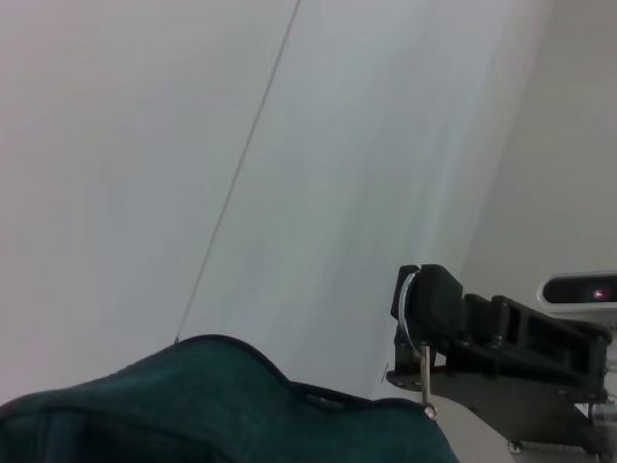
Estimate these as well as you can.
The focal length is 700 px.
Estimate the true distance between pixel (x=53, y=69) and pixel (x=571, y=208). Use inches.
Close to 46.4 inches.
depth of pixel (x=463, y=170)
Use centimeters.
It's roughly 122.6 centimeters from the lens.
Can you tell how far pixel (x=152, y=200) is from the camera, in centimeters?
About 55.2 centimeters from the camera.
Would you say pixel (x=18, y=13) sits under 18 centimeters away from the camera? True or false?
false
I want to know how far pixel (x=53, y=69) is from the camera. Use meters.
0.438 meters.
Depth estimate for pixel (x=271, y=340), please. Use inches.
31.7 inches.
